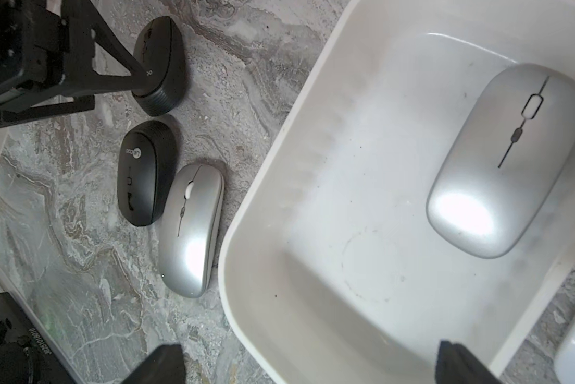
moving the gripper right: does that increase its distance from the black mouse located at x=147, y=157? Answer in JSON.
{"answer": true}

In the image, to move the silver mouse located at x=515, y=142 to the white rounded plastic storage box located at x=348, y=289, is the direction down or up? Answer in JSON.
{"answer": "down"}

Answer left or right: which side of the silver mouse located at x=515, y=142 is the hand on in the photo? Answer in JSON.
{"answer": "left"}

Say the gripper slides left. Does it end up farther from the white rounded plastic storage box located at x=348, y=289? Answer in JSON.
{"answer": true}

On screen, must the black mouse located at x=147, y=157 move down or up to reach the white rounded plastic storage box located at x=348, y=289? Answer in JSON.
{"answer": "down"}

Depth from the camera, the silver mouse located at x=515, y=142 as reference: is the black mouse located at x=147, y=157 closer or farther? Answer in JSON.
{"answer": "farther"}

